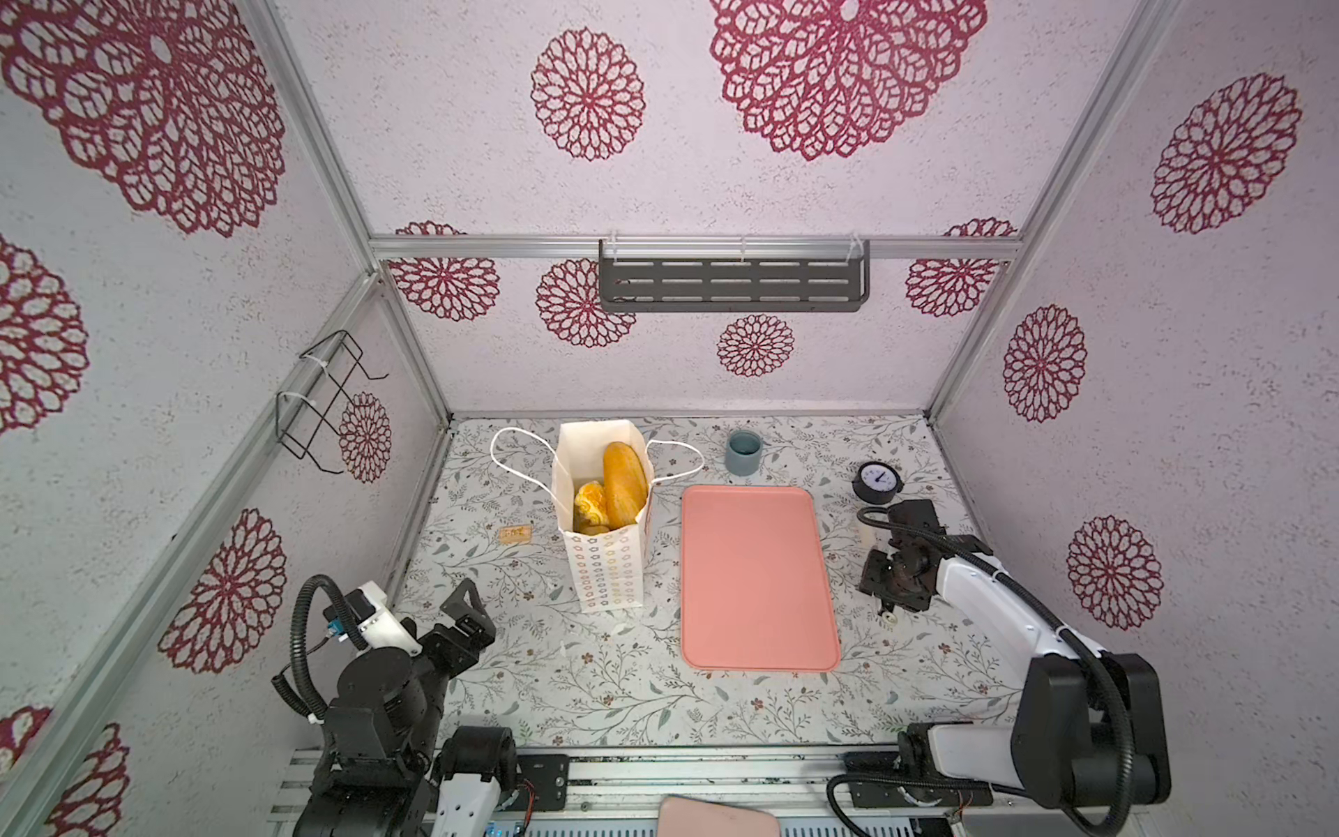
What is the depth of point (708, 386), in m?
1.237
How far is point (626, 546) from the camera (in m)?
0.763
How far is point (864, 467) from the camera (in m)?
1.095
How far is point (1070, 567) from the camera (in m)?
0.880
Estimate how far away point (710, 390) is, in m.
1.251
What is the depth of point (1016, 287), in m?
0.996
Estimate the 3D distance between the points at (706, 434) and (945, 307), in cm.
56.5
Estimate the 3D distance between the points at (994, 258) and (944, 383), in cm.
30.1
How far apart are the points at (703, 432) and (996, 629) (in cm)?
76.6
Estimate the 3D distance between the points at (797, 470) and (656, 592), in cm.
42.2
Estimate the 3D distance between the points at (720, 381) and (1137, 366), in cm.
73.4
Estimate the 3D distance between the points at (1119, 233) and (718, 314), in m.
0.652
